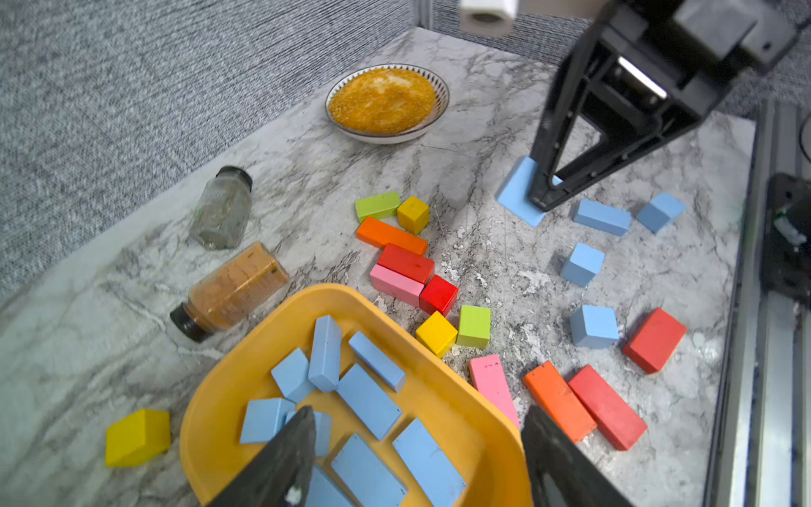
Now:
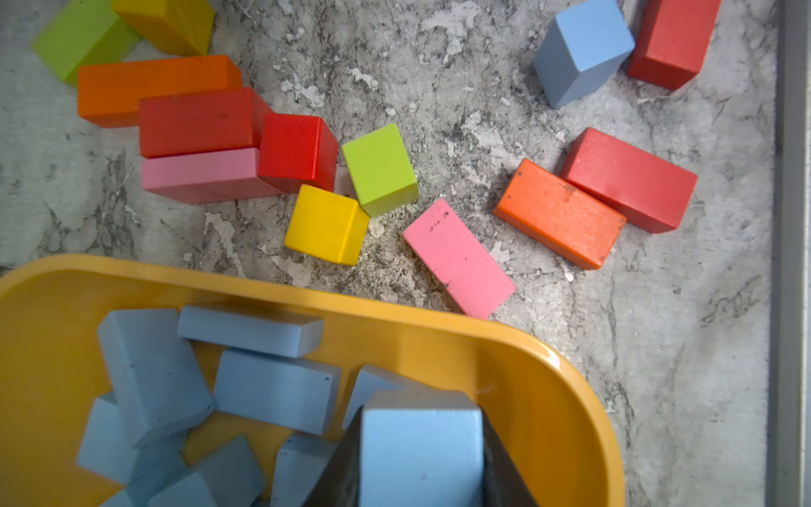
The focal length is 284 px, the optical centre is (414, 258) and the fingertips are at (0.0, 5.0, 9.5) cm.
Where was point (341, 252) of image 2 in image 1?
[439, 349]
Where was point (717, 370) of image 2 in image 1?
out of view
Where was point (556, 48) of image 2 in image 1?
[580, 318]
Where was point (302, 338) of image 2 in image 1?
[400, 378]
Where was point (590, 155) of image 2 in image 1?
[586, 379]
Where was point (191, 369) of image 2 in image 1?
[338, 362]
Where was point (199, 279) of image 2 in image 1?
[388, 320]
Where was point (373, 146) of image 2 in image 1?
[475, 313]
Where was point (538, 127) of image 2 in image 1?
[562, 350]
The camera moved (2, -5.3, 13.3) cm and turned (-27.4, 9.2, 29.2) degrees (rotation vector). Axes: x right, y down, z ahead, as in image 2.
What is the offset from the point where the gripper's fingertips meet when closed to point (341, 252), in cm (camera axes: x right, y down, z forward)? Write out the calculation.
Match in image 1: (439, 349)
Lens distortion: small
With the camera's turn undone = (439, 349) rotated by (27.4, -9.2, -29.2) degrees = (400, 204)
Parallax in x = 400 - 341 = 59 px
Pixels from centre = 400 - 414 = -14 px
Depth = (focal length · move right - pixels from centre · move ahead) / parallax = (284 · 2 - (-14) · 13.3) / 59 = (568 - (-186.2)) / 59 = 754.2 / 59 = 12.8 cm
Right of the camera = (x - centre x) · depth / focal length = (341 - 414) · 12.8 / 284 = -3.3 cm
Down from the camera = (y - centre y) · depth / focal length = (252 - 258) · 12.8 / 284 = -0.3 cm
Offset = (right, down, depth) - fingertips = (-3.3, -0.3, 12.8) - (0.0, 5.0, 9.5) = (-3.3, -5.3, 3.3) cm
If I closed now, would that point be between the fingertips? no
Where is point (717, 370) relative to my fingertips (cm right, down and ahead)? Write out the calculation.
Match in image 1: out of view, so can't triangulate
Depth ≈ 15.1 cm
Right of the camera ≈ 16.2 cm
Down from the camera ≈ 5.6 cm
Offset = (right, down, depth) - fingertips = (16.2, 5.6, 15.1) - (0.0, 5.0, 9.5) = (16.2, 0.6, 5.6) cm
If I closed now, would that point be between the fingertips? no
